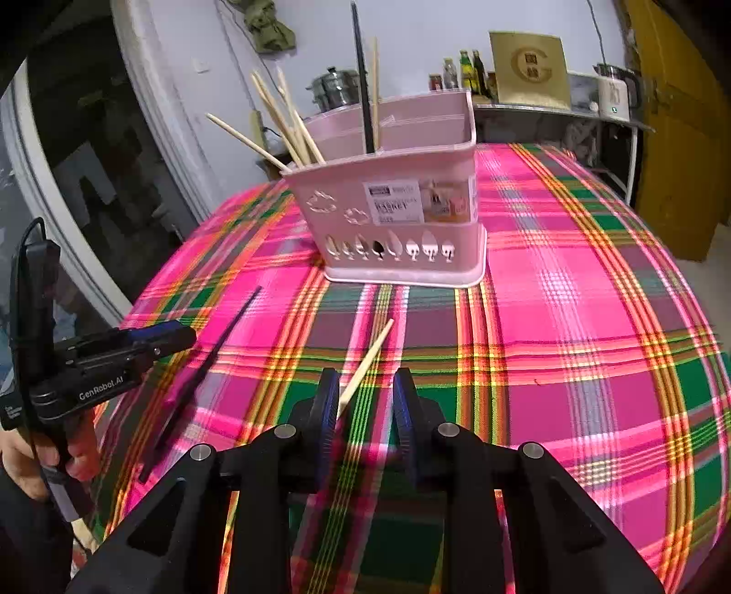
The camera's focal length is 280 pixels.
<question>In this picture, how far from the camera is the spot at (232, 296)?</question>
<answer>29.2 cm</answer>
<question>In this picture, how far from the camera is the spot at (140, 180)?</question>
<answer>204.8 cm</answer>
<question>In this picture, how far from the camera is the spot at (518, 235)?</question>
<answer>23.6 cm</answer>
